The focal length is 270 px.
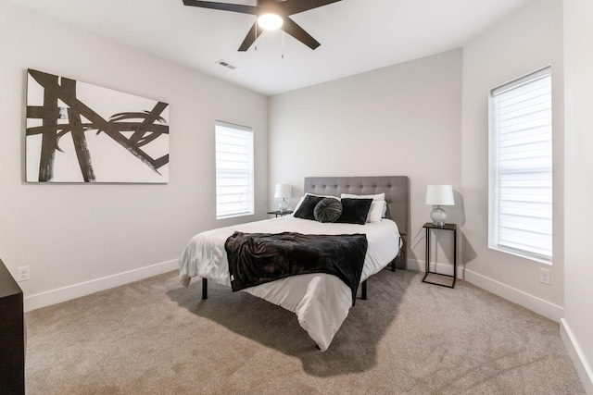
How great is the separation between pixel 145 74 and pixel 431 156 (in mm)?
3782

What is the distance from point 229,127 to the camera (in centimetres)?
440

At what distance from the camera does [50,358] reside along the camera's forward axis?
1814 mm

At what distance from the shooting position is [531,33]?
249 cm

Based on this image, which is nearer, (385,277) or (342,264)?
(342,264)

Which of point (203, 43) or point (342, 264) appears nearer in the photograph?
point (342, 264)

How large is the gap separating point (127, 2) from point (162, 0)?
330 millimetres

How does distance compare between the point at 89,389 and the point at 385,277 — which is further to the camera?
the point at 385,277

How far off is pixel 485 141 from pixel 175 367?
3.60m

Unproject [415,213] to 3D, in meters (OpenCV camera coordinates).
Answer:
(1.63, 0.22, 3.67)

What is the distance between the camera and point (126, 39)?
302cm

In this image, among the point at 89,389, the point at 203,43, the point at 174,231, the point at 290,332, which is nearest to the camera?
the point at 89,389

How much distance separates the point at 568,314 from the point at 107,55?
486cm

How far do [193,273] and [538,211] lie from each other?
3.32 m

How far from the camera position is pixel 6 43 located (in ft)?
7.77

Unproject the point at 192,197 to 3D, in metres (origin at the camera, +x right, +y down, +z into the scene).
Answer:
(-1.52, 0.00, 3.90)

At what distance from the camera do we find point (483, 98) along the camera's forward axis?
3012mm

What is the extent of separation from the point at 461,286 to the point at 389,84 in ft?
9.16

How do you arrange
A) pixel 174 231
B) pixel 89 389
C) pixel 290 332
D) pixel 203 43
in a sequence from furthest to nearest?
pixel 174 231 > pixel 203 43 > pixel 290 332 > pixel 89 389

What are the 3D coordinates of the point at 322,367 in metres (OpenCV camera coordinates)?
(0.17, 1.09, 1.71)

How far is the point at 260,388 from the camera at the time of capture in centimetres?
154

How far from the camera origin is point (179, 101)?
368 centimetres

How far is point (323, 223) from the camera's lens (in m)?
3.40
